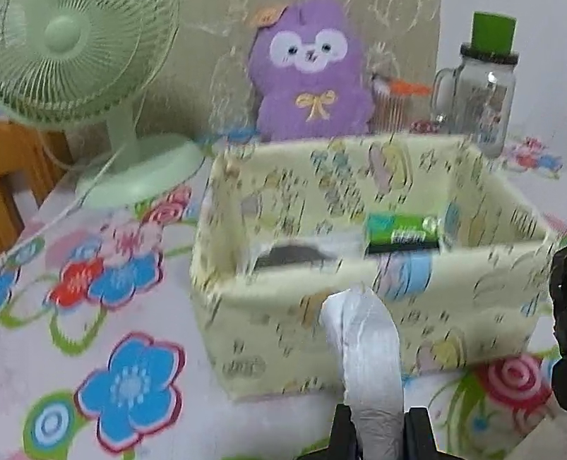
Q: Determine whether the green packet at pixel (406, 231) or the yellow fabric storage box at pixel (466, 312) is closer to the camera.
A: the yellow fabric storage box
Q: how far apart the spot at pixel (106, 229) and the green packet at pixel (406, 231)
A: 31.7 cm
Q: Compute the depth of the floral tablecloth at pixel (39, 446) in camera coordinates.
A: 23.7 cm
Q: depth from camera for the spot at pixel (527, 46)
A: 55.5 cm
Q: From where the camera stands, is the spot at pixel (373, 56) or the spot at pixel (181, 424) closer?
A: the spot at pixel (181, 424)
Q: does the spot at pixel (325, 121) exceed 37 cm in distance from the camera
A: yes
